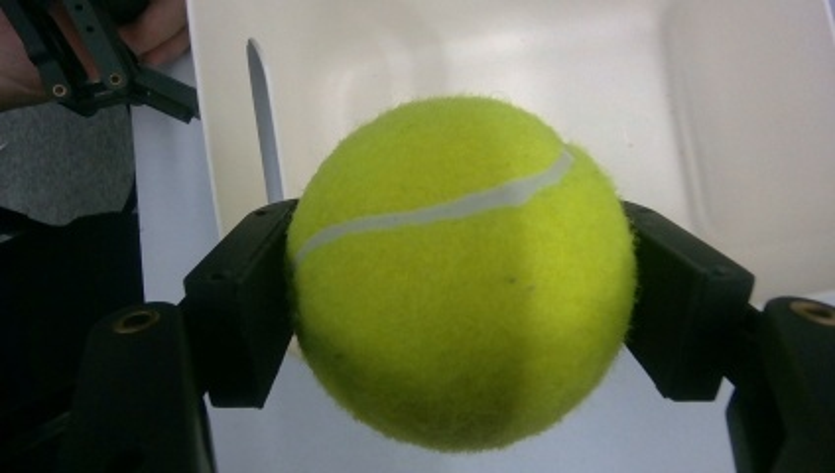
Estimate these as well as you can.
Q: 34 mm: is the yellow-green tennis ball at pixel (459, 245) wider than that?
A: Yes.
